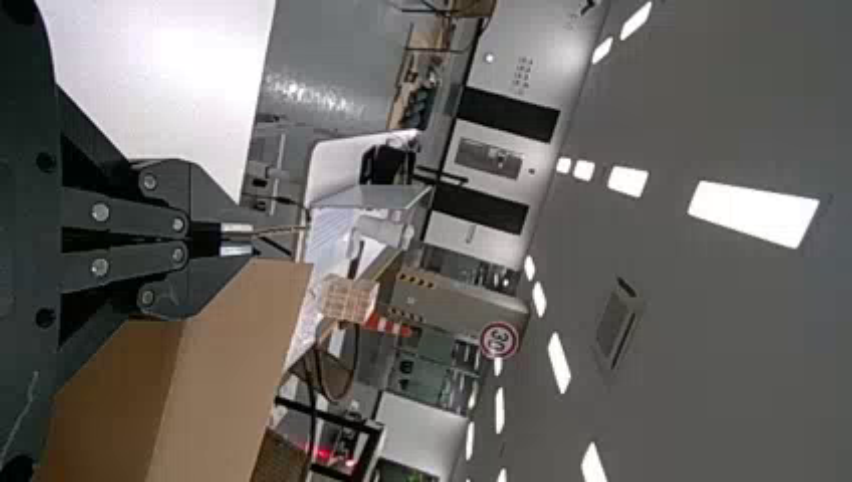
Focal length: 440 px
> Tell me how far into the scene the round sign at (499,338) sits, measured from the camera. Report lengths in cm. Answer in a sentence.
Relative to the camera, the round sign at (499,338) sits at a depth of 503.5 centimeters.
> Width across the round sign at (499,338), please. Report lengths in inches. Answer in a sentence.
The width across the round sign at (499,338) works out to 17.2 inches.
